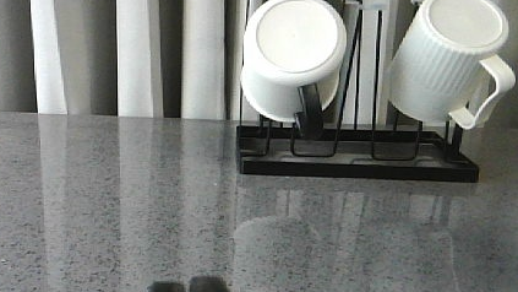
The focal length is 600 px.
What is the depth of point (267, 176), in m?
0.568
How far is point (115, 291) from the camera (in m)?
0.369
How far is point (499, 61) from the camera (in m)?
0.497
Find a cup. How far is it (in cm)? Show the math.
Pixel: (457, 33)
Opposite edges: (405, 36), (509, 88)
Size in pixels = sqrt((509 - 405)^2 + (88 - 36)^2) = 116 px
Actual size ≈ 9.4 cm
Depth = focal length * actual size / size in pixels = 600 * 9.4 / 116 = 48.6 cm
